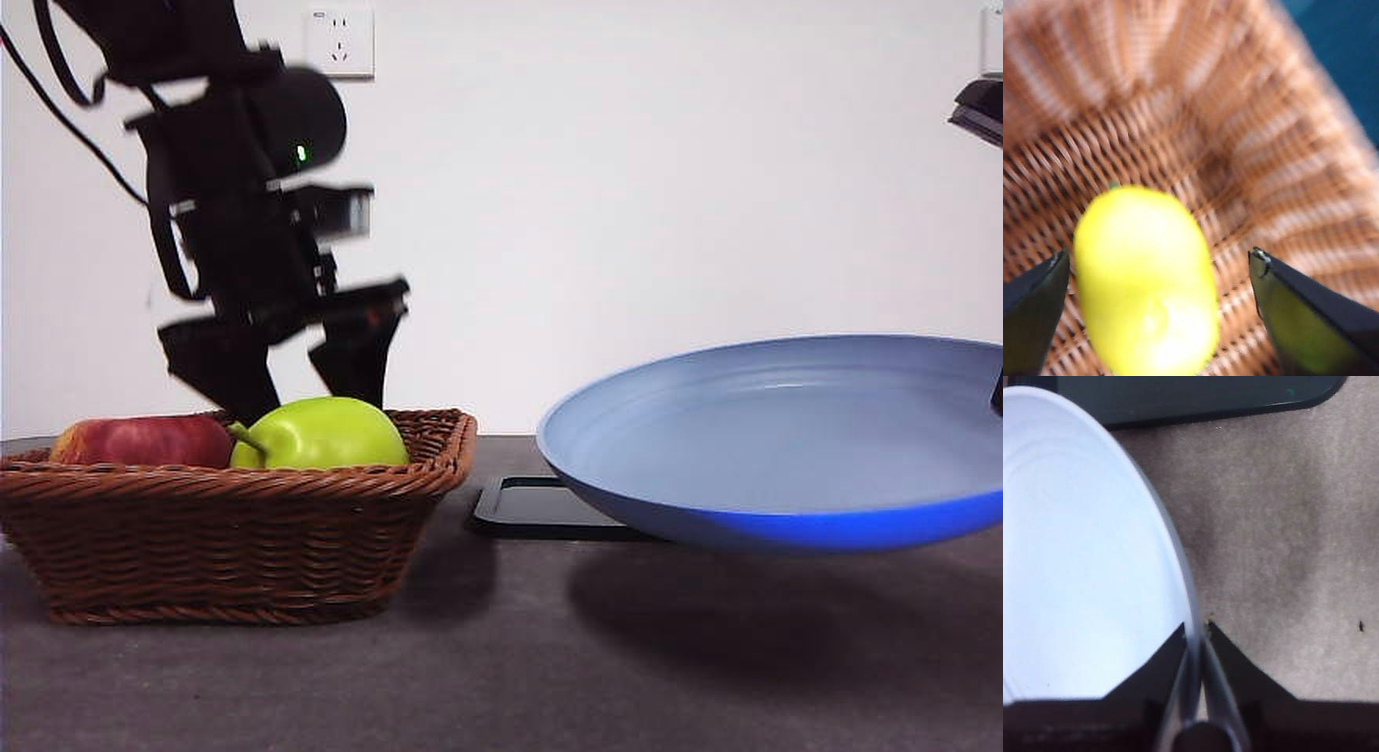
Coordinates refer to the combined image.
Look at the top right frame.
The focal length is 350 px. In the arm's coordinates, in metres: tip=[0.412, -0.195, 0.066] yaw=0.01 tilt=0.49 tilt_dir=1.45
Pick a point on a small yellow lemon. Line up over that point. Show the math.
Small yellow lemon: at (1145, 283)
Going straight down, the gripper lands at: (1160, 260)
Offset right in the image ≈ -0.006 m
Offset up in the image ≈ -0.007 m
Image right, in the arm's axes = (cos(yaw), sin(yaw)) = (cos(0.01), sin(0.01)) = (1.000, 0.010)
Image up, in the arm's axes = (-sin(yaw), cos(yaw)) = (-0.010, 1.000)
Move = offset right × image right + offset up × image up = -0.006 × (1.000, 0.010) + (-0.007) × (-0.010, 1.000) = (-0.006, -0.007) m
Goal = tip + move = (0.412, -0.195) + (-0.006, -0.007) = (0.406, -0.202) m
Distance to move = √((-0.006)² + (-0.007)²) = 0.009 m
Lined up already (within 0.02 m)? 0.009 < 0.02, so yes
